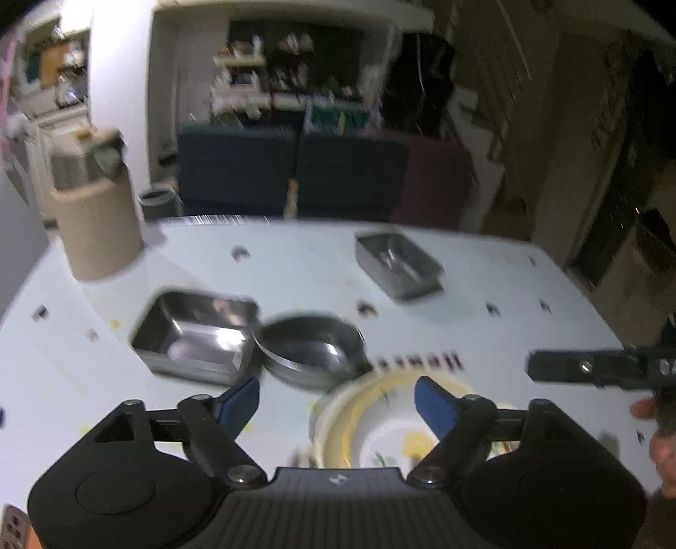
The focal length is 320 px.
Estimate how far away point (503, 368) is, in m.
0.388
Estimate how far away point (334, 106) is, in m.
1.557
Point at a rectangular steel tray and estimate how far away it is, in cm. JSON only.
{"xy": [197, 334], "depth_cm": 34.7}
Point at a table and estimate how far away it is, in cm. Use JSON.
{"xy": [528, 296], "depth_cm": 53.4}
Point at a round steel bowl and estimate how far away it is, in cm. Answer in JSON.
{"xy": [313, 353], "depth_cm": 35.3}
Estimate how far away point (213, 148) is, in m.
0.759
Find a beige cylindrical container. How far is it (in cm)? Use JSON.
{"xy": [95, 211], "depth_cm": 30.8}
